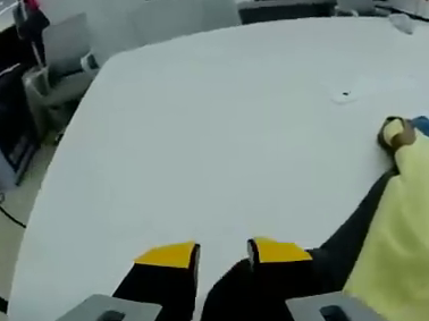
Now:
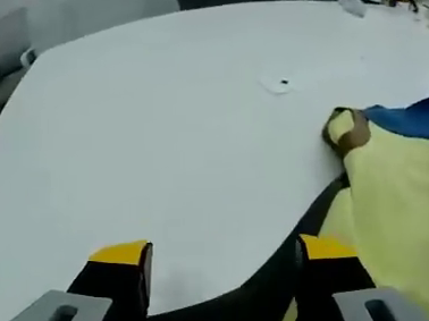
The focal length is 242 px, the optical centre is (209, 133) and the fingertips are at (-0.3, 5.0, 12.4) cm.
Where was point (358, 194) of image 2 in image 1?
[405, 191]
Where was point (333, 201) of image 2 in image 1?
[382, 194]
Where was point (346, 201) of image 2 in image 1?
[395, 196]
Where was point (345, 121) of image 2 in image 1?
[396, 127]
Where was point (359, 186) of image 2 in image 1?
[406, 185]
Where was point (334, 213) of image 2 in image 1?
[384, 205]
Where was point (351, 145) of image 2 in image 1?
[401, 146]
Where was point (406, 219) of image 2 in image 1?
out of view
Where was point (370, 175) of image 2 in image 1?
[415, 176]
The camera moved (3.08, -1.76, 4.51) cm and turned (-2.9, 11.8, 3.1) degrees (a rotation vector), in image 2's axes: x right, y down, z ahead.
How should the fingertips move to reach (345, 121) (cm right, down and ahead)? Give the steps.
Match in image 1: (396, 127)
Lens distortion: too large to triangulate
Depth by eye ≈ 21.2 cm
Right of the camera ≈ 13.5 cm
Down from the camera ≈ -1.2 cm
From the fingertips = (right, down, depth) − fingertips = (13.5, -1.2, 21.2) − (-0.3, 5.0, 12.4) = (13.8, -6.2, 8.8) cm
Would closing now pinch that exact spot? no
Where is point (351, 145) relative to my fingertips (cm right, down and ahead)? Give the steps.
Match in image 1: (401, 146)
Lens distortion: too large to triangulate
Depth by eye ≈ 17.5 cm
Right of the camera ≈ 11.7 cm
Down from the camera ≈ 1.0 cm
From the fingertips = (right, down, depth) − fingertips = (11.7, 1.0, 17.5) − (-0.3, 5.0, 12.4) = (12.0, -4.0, 5.1) cm
Would closing now pinch that exact spot? no
